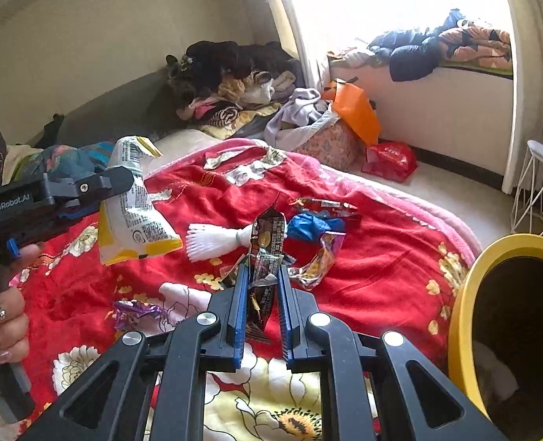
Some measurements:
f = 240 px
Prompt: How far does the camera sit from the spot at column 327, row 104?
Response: 143.6cm

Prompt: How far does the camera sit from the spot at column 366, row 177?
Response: 139.0cm

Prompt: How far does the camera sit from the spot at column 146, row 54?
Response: 169.3cm

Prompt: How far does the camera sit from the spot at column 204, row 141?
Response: 106.7cm

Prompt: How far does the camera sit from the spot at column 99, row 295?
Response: 30.8cm

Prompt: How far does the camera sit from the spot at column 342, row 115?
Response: 131.6cm

